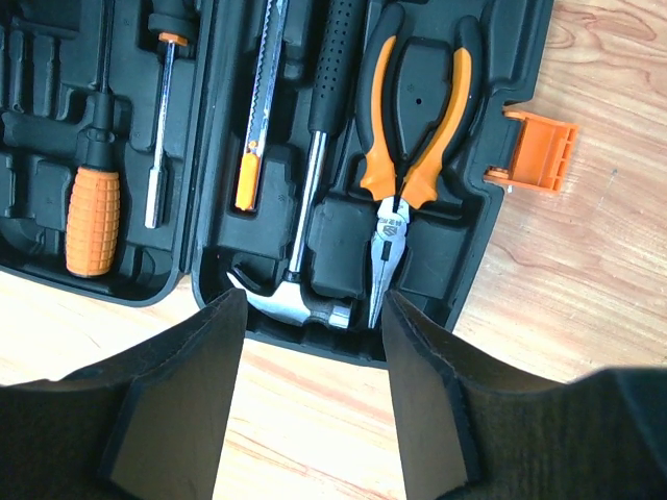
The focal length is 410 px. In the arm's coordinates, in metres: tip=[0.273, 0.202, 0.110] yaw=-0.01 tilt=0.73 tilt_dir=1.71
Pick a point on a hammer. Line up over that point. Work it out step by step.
Hammer: pixel (290, 304)
Going straight down, the gripper lands at: (335, 263)
Error right in the picture ≈ -0.026 m
Error up in the picture ≈ -0.024 m
Picture right, in the arm's axes = (cos(yaw), sin(yaw)) = (cos(-0.01), sin(-0.01)) = (1.000, -0.010)
Picture up, in the arm's axes = (-sin(yaw), cos(yaw)) = (0.010, 1.000)
Move = error right × picture right + error up × picture up = -0.026 × (1.000, -0.010) + (-0.024) × (0.010, 1.000) = (-0.026, -0.024) m
Goal = tip + move = (0.273, 0.202) + (-0.026, -0.024) = (0.247, 0.178) m
Length of the move = √((-0.026)² + (-0.024)²) = 0.035 m
Lined up to begin with (within 0.02 m)? 0.035 ≥ 0.02, so no
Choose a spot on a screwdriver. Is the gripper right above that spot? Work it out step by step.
Screwdriver: pixel (170, 20)
Going straight down, the gripper lands at: (335, 263)
Error right in the picture ≈ -0.083 m
Error up in the picture ≈ 0.125 m
Picture right, in the arm's axes = (cos(yaw), sin(yaw)) = (cos(-0.01), sin(-0.01)) = (1.000, -0.010)
Picture up, in the arm's axes = (-sin(yaw), cos(yaw)) = (0.010, 1.000)
Move = error right × picture right + error up × picture up = -0.083 × (1.000, -0.010) + 0.125 × (0.010, 1.000) = (-0.082, 0.126) m
Goal = tip + move = (0.273, 0.202) + (-0.082, 0.126) = (0.191, 0.328) m
Length of the move = √((-0.082)² + 0.126²) = 0.150 m
Lined up (within 0.02 m)? 0.150 ≥ 0.02, so no
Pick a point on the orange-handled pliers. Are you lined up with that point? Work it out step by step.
Orange-handled pliers: pixel (388, 244)
Going straight down, the gripper lands at: (335, 263)
Error right in the picture ≈ 0.028 m
Error up in the picture ≈ 0.011 m
Picture right, in the arm's axes = (cos(yaw), sin(yaw)) = (cos(-0.01), sin(-0.01)) = (1.000, -0.010)
Picture up, in the arm's axes = (-sin(yaw), cos(yaw)) = (0.010, 1.000)
Move = error right × picture right + error up × picture up = 0.028 × (1.000, -0.010) + 0.011 × (0.010, 1.000) = (0.028, 0.011) m
Goal = tip + move = (0.273, 0.202) + (0.028, 0.011) = (0.301, 0.213) m
Length of the move = √(0.028² + 0.011²) = 0.030 m
Lined up (within 0.02 m)? 0.030 ≥ 0.02, so no
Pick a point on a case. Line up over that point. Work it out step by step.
Case: pixel (204, 239)
Going straight down, the gripper lands at: (335, 263)
Error right in the picture ≈ -0.070 m
Error up in the picture ≈ 0.013 m
Picture right, in the arm's axes = (cos(yaw), sin(yaw)) = (cos(-0.01), sin(-0.01)) = (1.000, -0.010)
Picture up, in the arm's axes = (-sin(yaw), cos(yaw)) = (0.010, 1.000)
Move = error right × picture right + error up × picture up = -0.070 × (1.000, -0.010) + 0.013 × (0.010, 1.000) = (-0.070, 0.014) m
Goal = tip + move = (0.273, 0.202) + (-0.070, 0.014) = (0.203, 0.216) m
Length of the move = √((-0.070)² + 0.014²) = 0.071 m
Lined up to begin with (within 0.02 m)? 0.071 ≥ 0.02, so no
